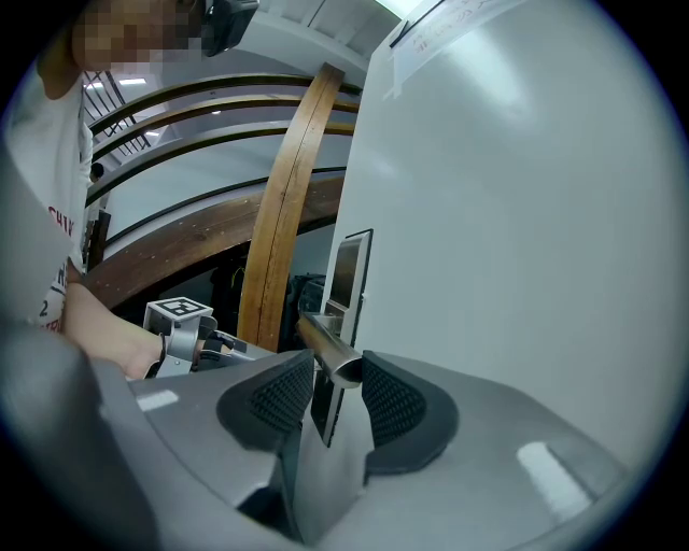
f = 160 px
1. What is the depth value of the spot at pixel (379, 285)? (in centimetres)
19.2 centimetres
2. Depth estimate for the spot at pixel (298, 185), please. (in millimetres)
580 millimetres
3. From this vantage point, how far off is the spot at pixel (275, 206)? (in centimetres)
54.1 centimetres
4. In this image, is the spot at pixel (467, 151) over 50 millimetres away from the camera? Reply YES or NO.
YES
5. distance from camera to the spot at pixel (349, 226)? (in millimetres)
282 millimetres
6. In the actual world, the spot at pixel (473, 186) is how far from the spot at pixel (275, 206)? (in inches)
23.2 inches
